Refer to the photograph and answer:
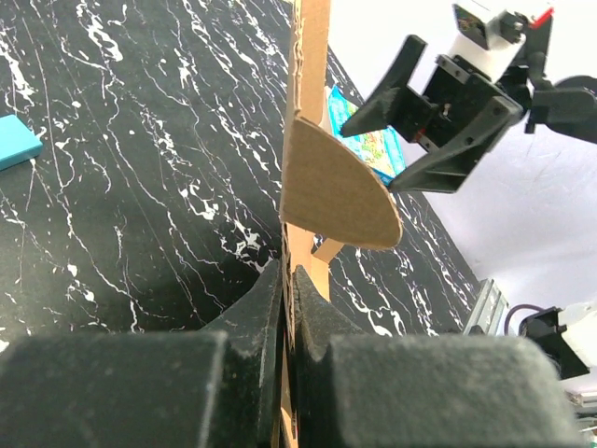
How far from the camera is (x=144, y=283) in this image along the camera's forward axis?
28.2 centimetres

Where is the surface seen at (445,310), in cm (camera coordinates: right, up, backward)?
(24.8, -13.5, -58.7)

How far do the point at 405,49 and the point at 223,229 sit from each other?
263mm

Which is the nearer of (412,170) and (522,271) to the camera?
(412,170)

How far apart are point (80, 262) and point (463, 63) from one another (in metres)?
0.39

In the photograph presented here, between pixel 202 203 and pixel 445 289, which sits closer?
pixel 202 203

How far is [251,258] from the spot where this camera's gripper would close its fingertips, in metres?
0.22

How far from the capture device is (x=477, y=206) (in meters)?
0.74

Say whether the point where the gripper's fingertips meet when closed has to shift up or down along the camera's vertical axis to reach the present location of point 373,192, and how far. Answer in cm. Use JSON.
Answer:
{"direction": "up", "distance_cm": 2.8}

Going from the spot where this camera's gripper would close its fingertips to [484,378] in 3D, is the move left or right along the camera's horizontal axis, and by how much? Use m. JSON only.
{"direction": "right", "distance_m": 0.018}

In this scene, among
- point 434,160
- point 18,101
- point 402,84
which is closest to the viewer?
point 18,101

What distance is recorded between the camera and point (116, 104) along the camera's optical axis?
343mm

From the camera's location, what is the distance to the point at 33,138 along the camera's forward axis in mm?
263

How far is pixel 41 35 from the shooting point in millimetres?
324

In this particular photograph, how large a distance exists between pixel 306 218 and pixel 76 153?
26.9cm

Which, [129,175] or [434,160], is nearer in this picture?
[129,175]

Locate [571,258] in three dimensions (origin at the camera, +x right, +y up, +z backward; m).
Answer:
(0.529, -0.060, -0.683)

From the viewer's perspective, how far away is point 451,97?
375mm

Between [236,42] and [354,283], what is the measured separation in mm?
388

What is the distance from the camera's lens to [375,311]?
46.2 cm

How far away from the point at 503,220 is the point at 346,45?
51.1 cm

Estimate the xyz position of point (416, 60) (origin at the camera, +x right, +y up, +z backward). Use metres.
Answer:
(0.129, 0.171, -0.374)

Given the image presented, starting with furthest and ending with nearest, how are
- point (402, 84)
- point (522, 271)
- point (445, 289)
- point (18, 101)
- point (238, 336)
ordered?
1. point (522, 271)
2. point (445, 289)
3. point (402, 84)
4. point (18, 101)
5. point (238, 336)

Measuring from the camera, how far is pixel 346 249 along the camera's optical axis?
48.2cm

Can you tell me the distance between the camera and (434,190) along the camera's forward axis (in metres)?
0.37

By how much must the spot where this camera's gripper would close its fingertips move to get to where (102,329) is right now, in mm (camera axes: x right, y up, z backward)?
(-128, -51, -99)

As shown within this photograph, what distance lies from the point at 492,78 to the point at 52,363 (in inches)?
16.19
